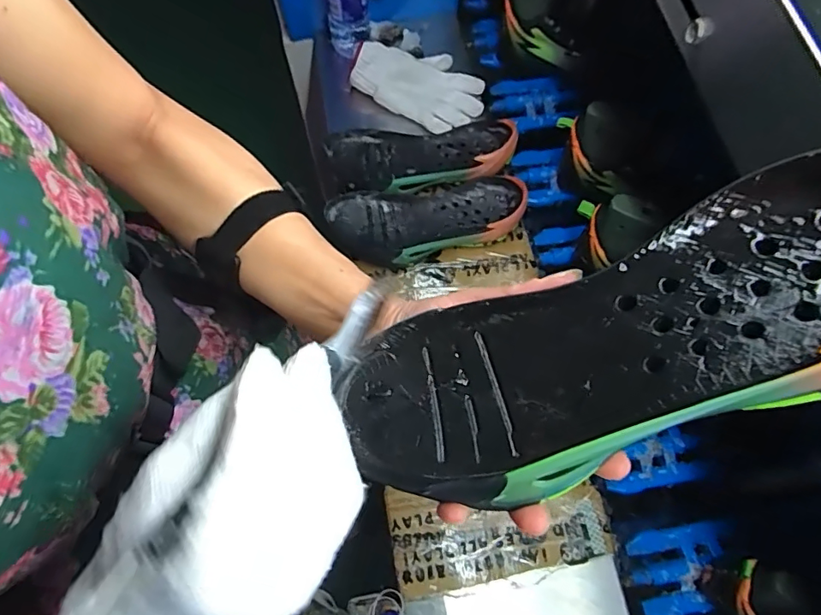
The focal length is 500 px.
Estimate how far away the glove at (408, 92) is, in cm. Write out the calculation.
Opposite edges: (358, 51), (481, 115)
True span ≈ 20.7 cm
Span in the image = √((481 − 358)² + (115 − 51)²) = 139 px
Depth = focal length × true span / span in the image = 500 × 20.7 / 139 = 74.5 cm
